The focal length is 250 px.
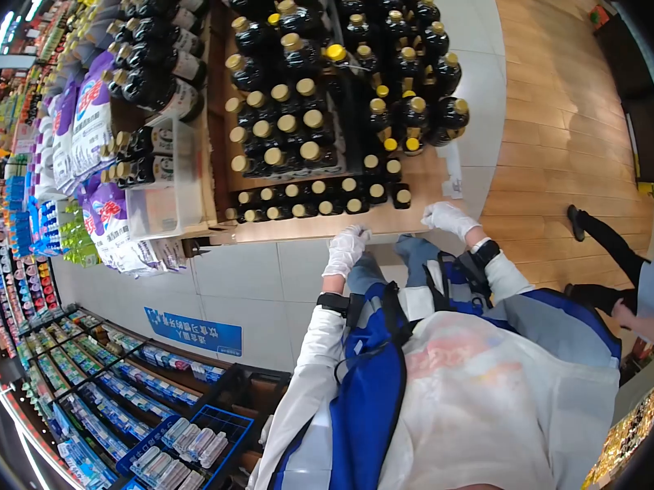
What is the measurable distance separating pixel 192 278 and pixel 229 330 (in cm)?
55.3

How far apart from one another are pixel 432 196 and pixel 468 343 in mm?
663

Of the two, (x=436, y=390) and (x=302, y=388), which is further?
(x=302, y=388)

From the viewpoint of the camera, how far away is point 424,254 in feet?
2.776

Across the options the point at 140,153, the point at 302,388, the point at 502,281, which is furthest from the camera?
the point at 140,153

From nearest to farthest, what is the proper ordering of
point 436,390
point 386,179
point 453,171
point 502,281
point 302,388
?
point 436,390
point 302,388
point 502,281
point 386,179
point 453,171

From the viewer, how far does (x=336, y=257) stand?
1.777 feet

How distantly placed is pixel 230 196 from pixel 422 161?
64.0cm

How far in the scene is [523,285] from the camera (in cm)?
35.5

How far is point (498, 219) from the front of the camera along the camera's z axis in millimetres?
1352

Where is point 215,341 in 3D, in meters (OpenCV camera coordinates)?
(-1.000, 0.885, 2.000)

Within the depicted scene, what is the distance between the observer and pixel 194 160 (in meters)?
0.606

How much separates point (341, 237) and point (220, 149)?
0.495 m

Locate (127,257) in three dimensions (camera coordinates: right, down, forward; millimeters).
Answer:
(-719, 51, 697)

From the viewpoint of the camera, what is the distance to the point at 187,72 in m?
0.499

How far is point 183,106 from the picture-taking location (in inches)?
19.99

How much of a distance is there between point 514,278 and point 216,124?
90.9 cm

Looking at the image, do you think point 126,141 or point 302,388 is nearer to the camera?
point 302,388

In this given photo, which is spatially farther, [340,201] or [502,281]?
[340,201]

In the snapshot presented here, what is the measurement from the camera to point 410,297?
1.531ft

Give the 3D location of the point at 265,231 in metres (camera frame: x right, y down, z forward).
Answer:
(-0.236, -0.052, 0.942)

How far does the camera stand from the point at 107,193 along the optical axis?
59.0 cm

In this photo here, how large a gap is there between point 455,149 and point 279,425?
0.911m
